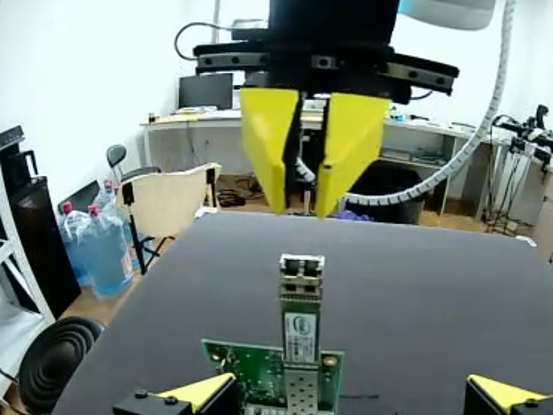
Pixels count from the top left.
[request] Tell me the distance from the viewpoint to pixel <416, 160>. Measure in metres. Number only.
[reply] 2.367
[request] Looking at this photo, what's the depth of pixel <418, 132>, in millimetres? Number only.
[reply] 2495
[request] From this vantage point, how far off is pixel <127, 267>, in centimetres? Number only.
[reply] 164.7
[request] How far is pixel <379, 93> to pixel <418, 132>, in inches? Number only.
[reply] 105.5
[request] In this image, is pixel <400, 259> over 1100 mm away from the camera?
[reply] No.
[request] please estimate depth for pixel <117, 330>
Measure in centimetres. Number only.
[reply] 33.6
